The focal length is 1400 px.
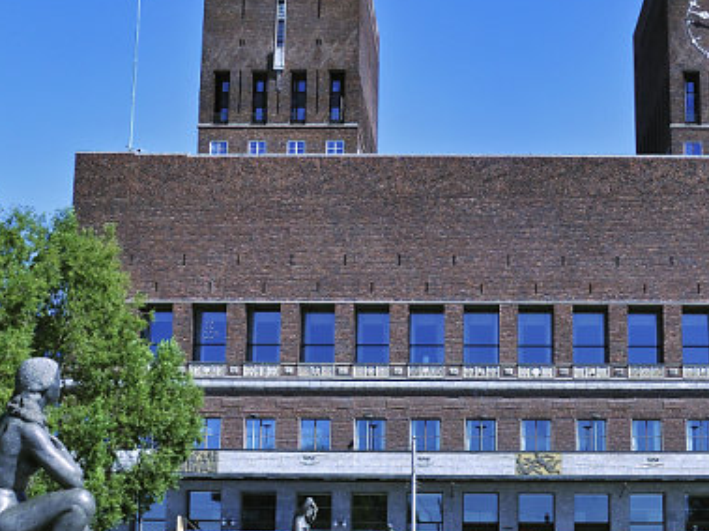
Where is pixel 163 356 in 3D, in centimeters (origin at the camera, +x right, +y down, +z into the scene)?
(-644, 309, 4781)

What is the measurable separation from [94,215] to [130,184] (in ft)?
8.59

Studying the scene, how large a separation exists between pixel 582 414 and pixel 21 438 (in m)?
61.7

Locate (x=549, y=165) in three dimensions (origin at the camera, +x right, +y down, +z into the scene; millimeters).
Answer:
(10855, -5563, 77295)

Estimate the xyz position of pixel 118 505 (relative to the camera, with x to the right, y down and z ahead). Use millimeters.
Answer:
(-7311, 7501, 43889)

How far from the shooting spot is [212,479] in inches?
2894

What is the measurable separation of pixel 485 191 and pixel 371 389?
12.9m

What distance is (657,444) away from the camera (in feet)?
237

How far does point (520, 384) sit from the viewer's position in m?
73.4

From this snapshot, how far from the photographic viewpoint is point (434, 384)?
242 ft

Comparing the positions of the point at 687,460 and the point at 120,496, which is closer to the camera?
the point at 120,496

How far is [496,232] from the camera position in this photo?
7646cm

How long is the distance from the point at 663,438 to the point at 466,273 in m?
13.8

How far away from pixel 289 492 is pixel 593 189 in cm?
2337

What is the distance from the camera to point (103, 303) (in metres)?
44.7

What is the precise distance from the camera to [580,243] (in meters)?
75.9

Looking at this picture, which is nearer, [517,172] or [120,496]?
[120,496]

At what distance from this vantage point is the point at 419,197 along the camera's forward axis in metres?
77.5

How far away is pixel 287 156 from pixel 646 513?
27713 millimetres

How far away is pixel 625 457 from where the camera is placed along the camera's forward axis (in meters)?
71.5
